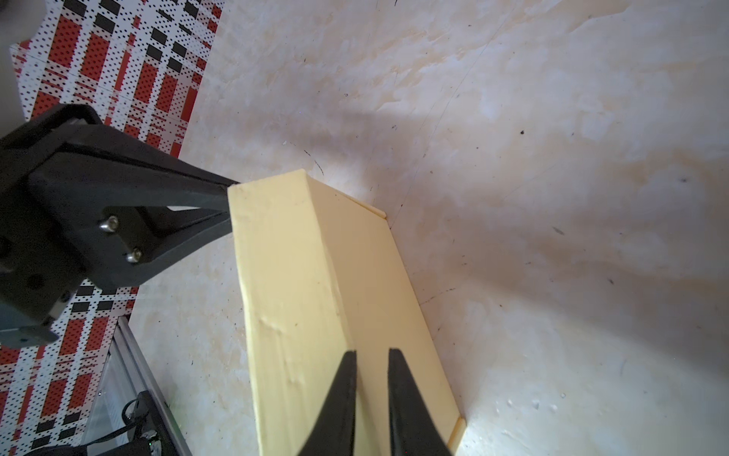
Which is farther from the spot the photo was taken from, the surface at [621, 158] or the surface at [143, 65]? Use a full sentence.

Out of the surface at [621, 158] and the surface at [143, 65], the one further from the camera is the surface at [143, 65].

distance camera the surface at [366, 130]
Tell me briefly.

The surface at [366, 130] sits 9.9 inches from the camera.

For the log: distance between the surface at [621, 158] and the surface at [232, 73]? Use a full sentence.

The surface at [621, 158] and the surface at [232, 73] are 20.3 inches apart.

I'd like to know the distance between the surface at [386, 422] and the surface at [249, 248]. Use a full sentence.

Taking depth into account, the surface at [386, 422] and the surface at [249, 248] are 3.5 inches apart.

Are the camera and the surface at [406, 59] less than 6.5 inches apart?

No.

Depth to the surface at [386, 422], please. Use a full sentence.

From the lens, the surface at [386, 422] is about 3.7 inches away.

